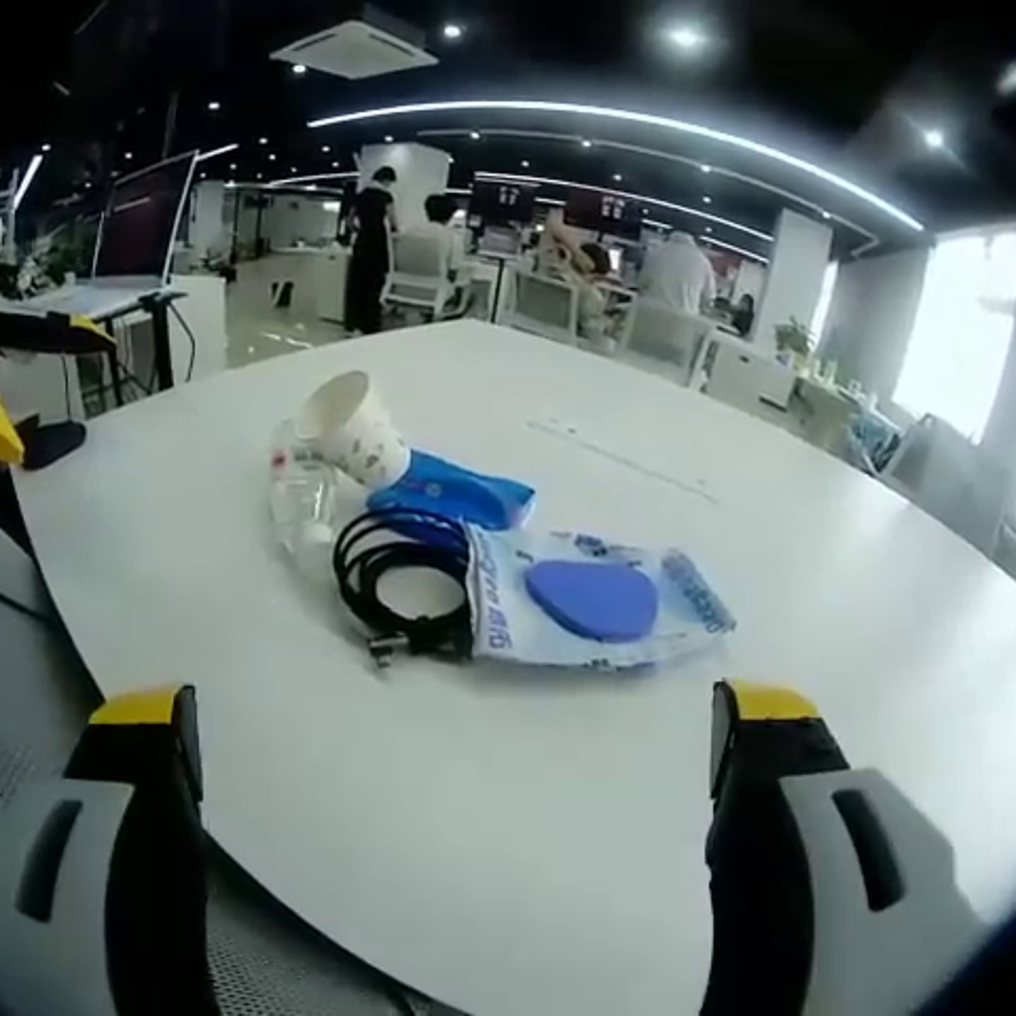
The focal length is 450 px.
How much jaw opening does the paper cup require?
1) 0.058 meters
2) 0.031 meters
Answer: 1
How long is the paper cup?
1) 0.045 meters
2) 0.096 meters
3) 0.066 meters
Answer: 2
